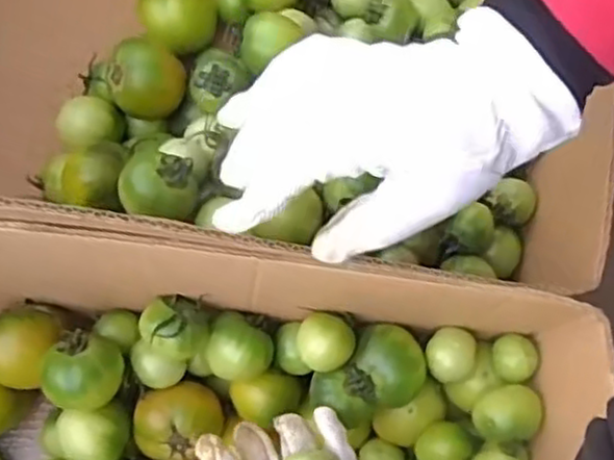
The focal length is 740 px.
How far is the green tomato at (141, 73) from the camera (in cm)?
53.2
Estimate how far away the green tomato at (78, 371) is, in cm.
46.2
